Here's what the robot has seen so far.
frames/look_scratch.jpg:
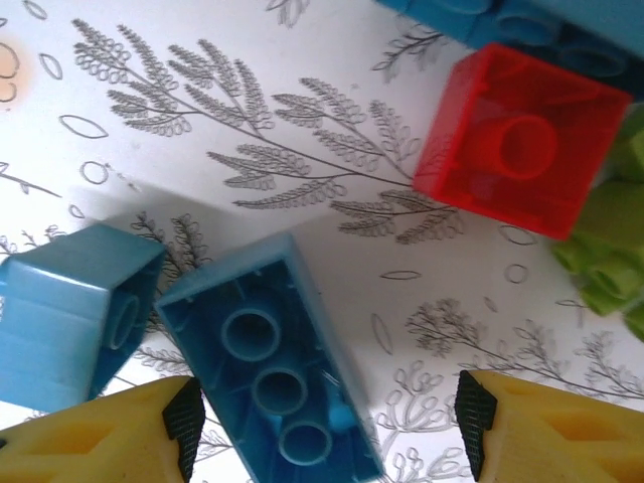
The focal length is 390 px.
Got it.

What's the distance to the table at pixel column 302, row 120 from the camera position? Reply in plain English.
Roughly 9.9 cm.

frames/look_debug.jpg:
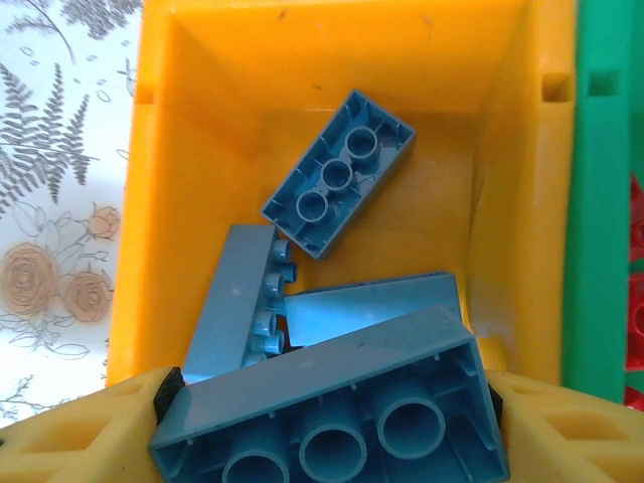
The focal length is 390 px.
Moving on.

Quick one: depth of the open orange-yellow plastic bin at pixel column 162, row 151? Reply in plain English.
Estimated at 11.9 cm.

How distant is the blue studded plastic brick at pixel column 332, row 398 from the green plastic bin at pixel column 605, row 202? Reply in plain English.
The distance is about 7.6 cm.

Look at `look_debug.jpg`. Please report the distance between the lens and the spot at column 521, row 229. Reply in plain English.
Depth: 9.7 cm.

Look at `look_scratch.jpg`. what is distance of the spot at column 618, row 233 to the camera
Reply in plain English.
9.2 cm or so.

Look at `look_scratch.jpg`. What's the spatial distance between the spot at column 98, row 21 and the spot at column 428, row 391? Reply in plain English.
~13.2 cm

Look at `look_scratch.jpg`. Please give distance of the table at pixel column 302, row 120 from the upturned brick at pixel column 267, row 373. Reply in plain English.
The distance is about 6.3 cm.

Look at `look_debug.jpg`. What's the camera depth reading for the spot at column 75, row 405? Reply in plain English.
7.4 cm from the camera.

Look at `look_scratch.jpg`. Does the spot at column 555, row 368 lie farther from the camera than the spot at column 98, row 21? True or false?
true

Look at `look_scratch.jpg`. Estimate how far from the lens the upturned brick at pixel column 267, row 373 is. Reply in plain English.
9.6 cm or so.

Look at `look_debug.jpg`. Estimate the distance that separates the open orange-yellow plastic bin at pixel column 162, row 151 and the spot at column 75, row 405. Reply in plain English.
Roughly 7.4 cm.

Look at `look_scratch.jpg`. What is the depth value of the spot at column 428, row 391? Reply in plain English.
Maybe 11.9 cm.

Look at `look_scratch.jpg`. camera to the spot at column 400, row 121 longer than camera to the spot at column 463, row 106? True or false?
true

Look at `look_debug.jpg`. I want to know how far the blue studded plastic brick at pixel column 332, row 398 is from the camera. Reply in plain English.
7.6 cm or so.

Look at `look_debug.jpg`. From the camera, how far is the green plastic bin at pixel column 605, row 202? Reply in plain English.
The depth is 9.0 cm.

